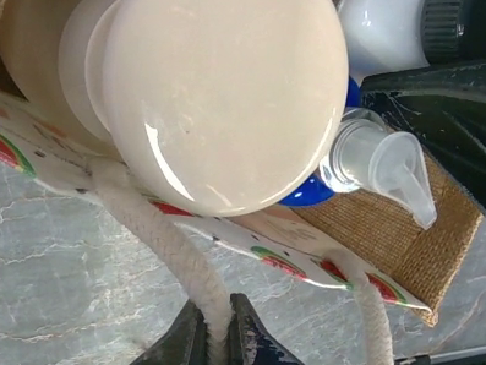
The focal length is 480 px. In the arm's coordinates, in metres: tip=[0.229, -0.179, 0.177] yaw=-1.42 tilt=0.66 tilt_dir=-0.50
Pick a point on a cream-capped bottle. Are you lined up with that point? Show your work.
Cream-capped bottle: at (218, 69)
Where the gripper would land if lowered straight down: (104, 181)
Error right in the image ≈ -0.018 m (measured parallel to the ground, though from here the point appears right of the landing spot)
Error up in the image ≈ 0.069 m
Image right, in the arm's axes = (cos(yaw), sin(yaw)) = (cos(-1.42), sin(-1.42)) = (0.150, -0.989)
Image up, in the arm's axes = (-sin(yaw), cos(yaw)) = (0.989, 0.150)
Move = error right * image right + error up * image up = -0.018 * (0.150, -0.989) + 0.069 * (0.989, 0.150) = (0.066, 0.028) m
New position = tip + move = (0.229, -0.179) + (0.066, 0.028) = (0.295, -0.151) m
Length of the move = sqrt(0.066^2 + 0.028^2) = 0.072 m
Lined up (within 0.02 m)? 0.072 >= 0.02, so no
